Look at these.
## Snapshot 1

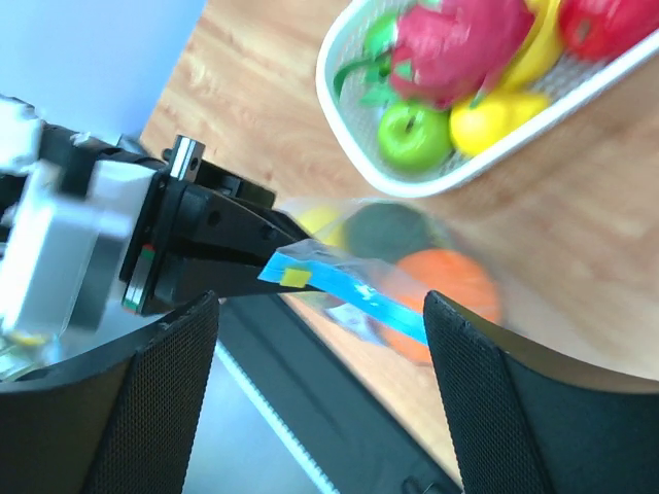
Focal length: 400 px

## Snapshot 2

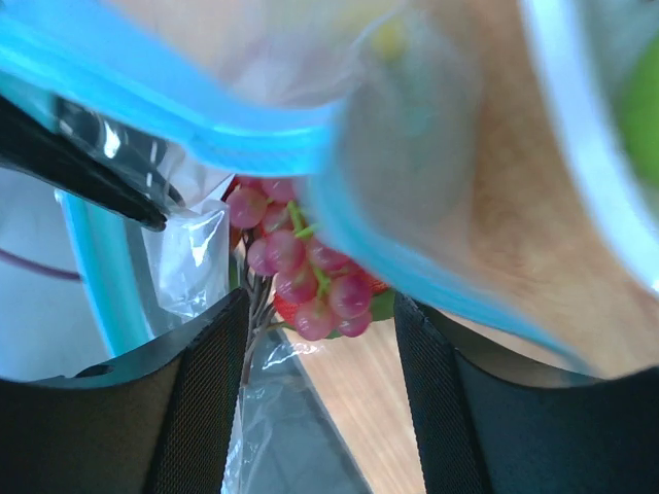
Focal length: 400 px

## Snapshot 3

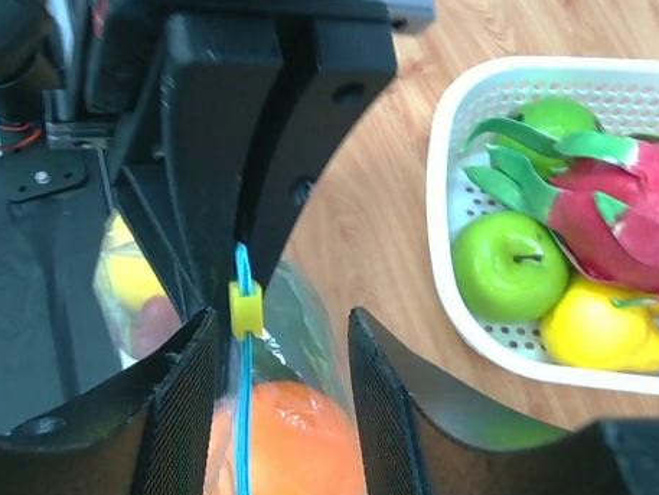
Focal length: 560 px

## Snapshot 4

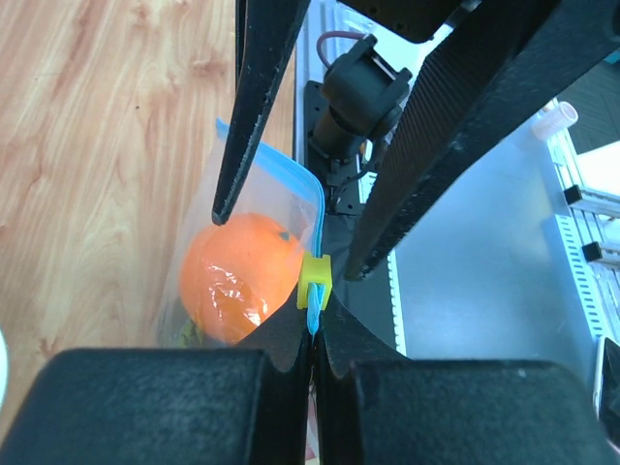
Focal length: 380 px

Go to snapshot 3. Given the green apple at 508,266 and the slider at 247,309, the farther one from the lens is the green apple.
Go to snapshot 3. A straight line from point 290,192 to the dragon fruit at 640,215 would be 0.25 m long.
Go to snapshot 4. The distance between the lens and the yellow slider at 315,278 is 0.10 m.
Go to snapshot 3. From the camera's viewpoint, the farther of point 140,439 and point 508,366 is point 508,366.
